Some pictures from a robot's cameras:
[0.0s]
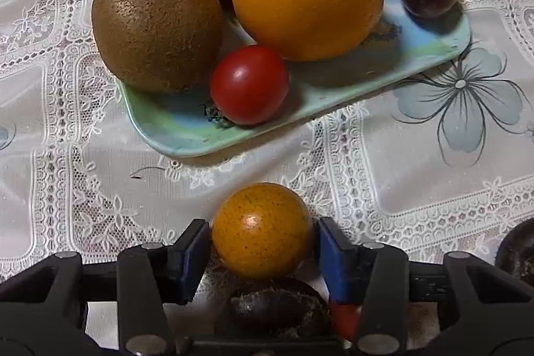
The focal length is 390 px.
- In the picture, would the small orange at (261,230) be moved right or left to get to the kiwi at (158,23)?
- Left
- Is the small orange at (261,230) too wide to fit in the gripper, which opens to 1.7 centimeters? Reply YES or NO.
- YES
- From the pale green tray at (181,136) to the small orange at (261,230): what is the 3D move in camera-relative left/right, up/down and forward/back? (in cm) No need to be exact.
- Right: 4 centimeters; down: 3 centimeters; back: 4 centimeters
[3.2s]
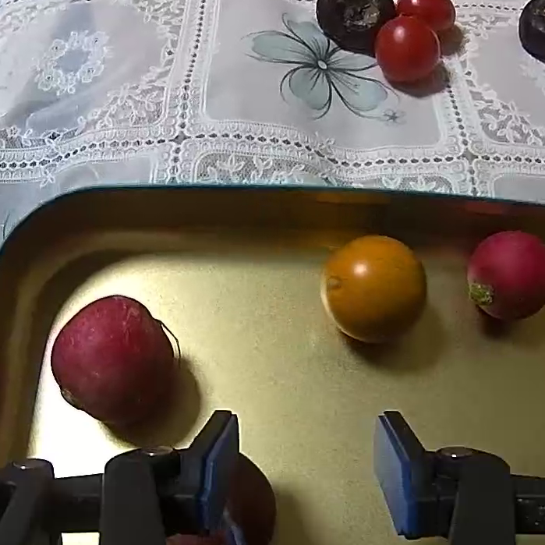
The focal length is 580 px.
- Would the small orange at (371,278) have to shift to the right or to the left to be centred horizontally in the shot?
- Left
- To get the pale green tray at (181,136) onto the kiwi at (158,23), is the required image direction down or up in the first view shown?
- Up
